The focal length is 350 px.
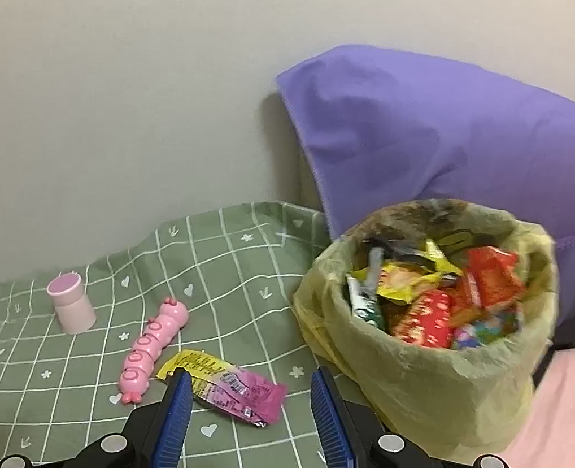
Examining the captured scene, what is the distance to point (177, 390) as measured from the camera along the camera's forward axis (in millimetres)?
97

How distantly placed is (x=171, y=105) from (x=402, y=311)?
372mm

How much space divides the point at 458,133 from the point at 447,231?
0.461 feet

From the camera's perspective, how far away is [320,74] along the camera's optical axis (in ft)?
1.362

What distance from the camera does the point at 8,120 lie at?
1.161 ft

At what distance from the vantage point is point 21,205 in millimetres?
405

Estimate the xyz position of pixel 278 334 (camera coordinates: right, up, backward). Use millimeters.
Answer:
(-9, -103, -347)

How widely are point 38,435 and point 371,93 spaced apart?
53.2cm

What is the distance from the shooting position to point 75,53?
1.162 feet

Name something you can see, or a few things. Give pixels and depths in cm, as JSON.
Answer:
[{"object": "purple pillow", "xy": [476, 147], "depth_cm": 40.1}, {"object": "yellow-green trash bag", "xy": [436, 357], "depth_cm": 19.5}, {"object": "pink caterpillar toy", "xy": [152, 351], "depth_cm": 32.3}, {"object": "small pink cup", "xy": [70, 303], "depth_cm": 35.5}, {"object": "green checked cloth", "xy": [91, 339], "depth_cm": 36.1}]

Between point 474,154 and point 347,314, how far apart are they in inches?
11.81

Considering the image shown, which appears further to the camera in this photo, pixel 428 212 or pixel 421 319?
pixel 428 212

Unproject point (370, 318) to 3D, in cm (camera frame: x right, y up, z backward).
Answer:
(6.8, -6.6, -26.8)

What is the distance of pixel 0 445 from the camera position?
0.672 feet

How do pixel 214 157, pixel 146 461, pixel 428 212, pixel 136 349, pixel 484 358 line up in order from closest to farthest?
pixel 146 461, pixel 484 358, pixel 136 349, pixel 428 212, pixel 214 157

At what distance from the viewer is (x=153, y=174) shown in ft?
1.487

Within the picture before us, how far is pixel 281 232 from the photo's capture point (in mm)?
480

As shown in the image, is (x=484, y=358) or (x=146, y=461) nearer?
(x=146, y=461)
